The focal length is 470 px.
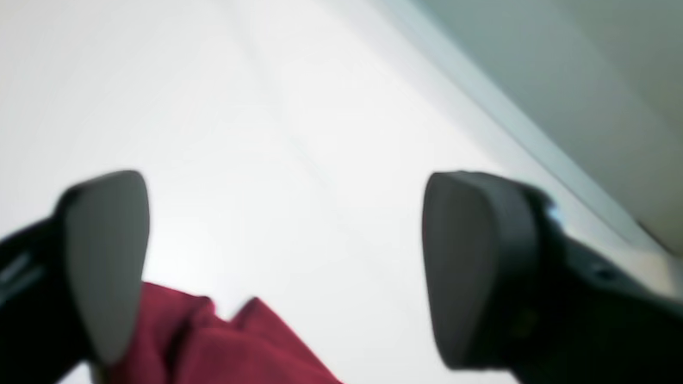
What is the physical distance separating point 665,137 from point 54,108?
64.0cm

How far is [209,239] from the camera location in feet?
0.851

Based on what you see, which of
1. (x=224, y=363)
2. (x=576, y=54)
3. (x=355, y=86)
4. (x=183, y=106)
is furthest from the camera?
(x=576, y=54)

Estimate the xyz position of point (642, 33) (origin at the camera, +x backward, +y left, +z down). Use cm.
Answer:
(-51.9, -30.1, -15.9)

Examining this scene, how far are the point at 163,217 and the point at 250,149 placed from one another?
8.1cm

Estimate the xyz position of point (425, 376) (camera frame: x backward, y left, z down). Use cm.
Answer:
(-31.5, -5.6, 12.5)

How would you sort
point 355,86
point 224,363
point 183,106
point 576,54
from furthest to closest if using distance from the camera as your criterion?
point 576,54
point 355,86
point 183,106
point 224,363

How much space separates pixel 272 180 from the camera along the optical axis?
1.004 ft

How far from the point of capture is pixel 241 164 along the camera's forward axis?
0.296 meters

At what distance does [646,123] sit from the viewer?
0.590 metres

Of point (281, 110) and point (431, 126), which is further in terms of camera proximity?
point (431, 126)

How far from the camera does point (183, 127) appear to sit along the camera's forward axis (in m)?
0.280

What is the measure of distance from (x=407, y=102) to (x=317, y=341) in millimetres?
253

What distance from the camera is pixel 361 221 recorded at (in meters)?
0.342

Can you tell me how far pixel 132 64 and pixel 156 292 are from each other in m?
0.146

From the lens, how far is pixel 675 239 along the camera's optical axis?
0.711 meters

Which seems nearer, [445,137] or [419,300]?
[419,300]

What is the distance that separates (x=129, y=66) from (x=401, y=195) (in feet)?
0.720

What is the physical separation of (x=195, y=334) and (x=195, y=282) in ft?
0.139

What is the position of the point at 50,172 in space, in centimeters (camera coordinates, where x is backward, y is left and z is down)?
(-21.9, 14.4, -1.0)

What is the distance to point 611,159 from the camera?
0.634 meters

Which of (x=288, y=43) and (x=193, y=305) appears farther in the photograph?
(x=288, y=43)

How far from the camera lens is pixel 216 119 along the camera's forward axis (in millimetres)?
298
